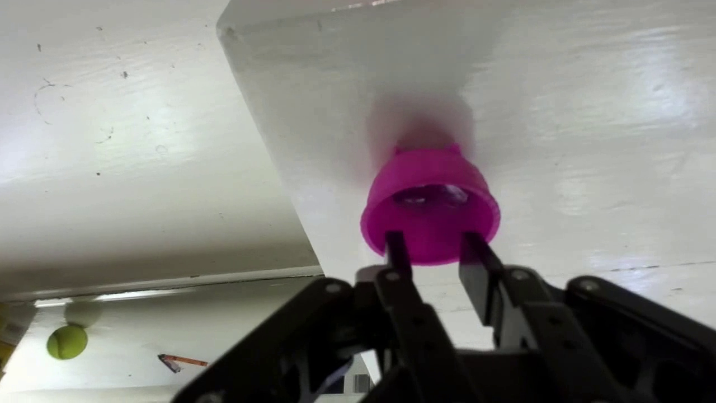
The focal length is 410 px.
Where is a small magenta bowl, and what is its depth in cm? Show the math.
Location: (428, 168)
Edge pixels: (362, 214), (494, 199)
Apparent size = √((494 - 362)² + (214 - 199)²) = 133 px
True size ≈ 5.3 cm
Distance from the camera = focal length × true size / apparent size = 410 × 5.3 / 133 = 16.3 cm
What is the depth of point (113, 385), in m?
1.064
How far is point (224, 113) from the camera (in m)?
0.426
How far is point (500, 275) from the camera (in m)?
0.132
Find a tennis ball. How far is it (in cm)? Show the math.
Location: (67, 341)
Edge pixels: (59, 327), (74, 357)
Apparent size = √((74 - 59)² + (357 - 327)²) = 34 px
True size ≈ 6.3 cm
Distance from the camera = focal length × true size / apparent size = 410 × 6.3 / 34 = 76.0 cm
